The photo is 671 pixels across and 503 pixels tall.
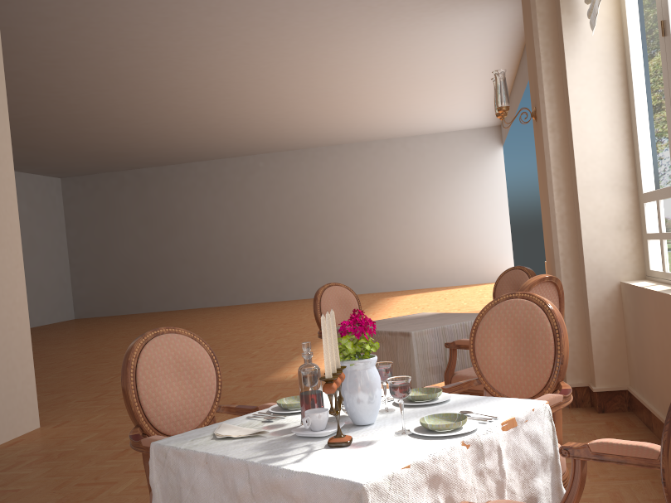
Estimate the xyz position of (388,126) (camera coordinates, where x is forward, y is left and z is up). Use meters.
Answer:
(17.32, -1.25, 2.95)

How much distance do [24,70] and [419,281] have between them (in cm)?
1165

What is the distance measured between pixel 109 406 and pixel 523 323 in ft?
15.7

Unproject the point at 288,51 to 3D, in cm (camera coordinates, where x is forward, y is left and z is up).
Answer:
(1029, 66, 278)

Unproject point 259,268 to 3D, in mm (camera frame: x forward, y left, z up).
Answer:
(19950, 2064, -473)

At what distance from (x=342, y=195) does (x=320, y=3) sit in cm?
1116

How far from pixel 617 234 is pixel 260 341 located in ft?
21.9

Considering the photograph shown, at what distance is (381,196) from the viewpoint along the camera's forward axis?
63.5 ft

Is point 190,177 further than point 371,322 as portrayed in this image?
Yes

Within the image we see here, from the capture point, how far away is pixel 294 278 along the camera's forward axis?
779 inches

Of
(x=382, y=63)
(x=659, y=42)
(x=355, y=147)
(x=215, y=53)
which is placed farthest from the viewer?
(x=355, y=147)

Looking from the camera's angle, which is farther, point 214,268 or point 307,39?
point 214,268

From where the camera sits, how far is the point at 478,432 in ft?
5.73

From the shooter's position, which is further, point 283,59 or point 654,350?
point 283,59

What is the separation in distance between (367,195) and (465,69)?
740 centimetres

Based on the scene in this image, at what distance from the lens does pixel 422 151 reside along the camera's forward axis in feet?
62.8

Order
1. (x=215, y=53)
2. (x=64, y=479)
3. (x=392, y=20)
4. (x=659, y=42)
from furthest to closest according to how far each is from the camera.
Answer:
1. (x=215, y=53)
2. (x=392, y=20)
3. (x=64, y=479)
4. (x=659, y=42)

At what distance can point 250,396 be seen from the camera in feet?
20.4

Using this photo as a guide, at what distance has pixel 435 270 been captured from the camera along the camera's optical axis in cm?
1913

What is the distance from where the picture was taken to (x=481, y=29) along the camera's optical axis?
1006 centimetres

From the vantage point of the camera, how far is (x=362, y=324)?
6.27 ft

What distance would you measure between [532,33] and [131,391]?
3541mm

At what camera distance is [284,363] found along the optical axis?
7991mm
